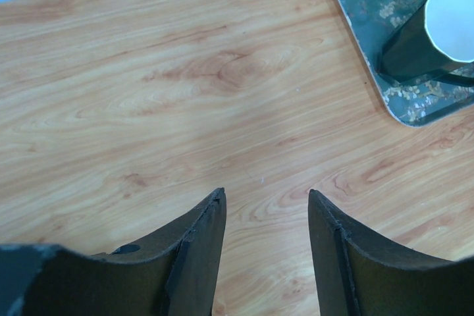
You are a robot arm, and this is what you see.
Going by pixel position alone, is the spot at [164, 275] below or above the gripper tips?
below
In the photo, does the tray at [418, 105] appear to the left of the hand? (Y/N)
N
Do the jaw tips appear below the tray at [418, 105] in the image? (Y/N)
Y
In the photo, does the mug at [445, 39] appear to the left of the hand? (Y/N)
N
